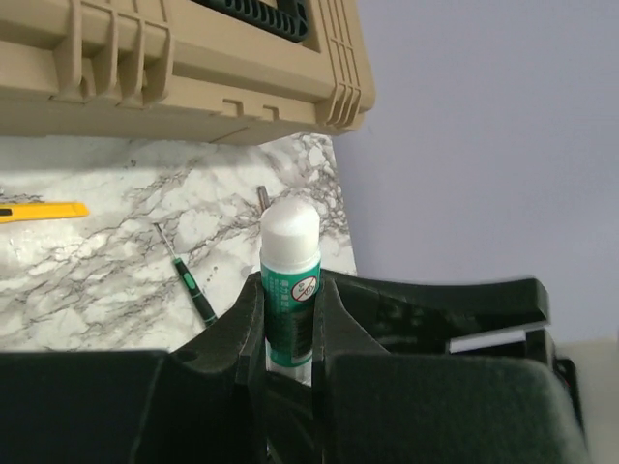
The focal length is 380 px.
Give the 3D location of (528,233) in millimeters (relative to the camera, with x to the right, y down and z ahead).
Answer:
(377, -6, 658)

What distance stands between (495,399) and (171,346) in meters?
0.47

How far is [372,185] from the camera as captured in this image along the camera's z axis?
80.2 centimetres

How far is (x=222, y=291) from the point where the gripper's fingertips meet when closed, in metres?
0.39

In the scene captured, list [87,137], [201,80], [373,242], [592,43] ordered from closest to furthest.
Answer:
[201,80]
[87,137]
[592,43]
[373,242]

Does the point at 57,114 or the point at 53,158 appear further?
the point at 53,158

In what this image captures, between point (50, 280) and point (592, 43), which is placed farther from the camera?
point (592, 43)

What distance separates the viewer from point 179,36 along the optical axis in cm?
23.7

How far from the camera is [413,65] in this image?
0.72 m

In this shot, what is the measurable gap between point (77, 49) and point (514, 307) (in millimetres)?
244

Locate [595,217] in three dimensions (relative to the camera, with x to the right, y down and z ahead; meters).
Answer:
(0.454, -0.032, 0.602)

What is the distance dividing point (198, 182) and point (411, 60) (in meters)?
0.48

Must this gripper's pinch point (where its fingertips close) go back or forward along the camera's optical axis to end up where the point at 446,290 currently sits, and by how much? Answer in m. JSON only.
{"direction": "forward", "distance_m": 0.030}

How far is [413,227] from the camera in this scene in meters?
0.77

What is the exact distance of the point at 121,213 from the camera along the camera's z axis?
415 millimetres

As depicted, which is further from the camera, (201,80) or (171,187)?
(171,187)

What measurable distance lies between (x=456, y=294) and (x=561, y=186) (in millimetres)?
573

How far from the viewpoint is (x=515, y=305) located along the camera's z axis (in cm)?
16.0

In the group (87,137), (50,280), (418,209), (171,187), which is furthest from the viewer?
(418,209)

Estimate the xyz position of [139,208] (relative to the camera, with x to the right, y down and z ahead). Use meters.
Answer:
(-0.199, -0.033, 0.434)

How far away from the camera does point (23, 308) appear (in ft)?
1.09

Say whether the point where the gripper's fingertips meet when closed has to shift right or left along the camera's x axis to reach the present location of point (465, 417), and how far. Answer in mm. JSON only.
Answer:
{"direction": "right", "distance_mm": 19}

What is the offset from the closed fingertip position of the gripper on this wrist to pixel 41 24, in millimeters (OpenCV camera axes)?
(-124, -121, 32)

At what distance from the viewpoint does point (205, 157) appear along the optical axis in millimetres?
521

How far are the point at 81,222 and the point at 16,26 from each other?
240 mm

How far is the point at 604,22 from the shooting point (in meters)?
0.56

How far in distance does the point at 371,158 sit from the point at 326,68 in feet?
1.39
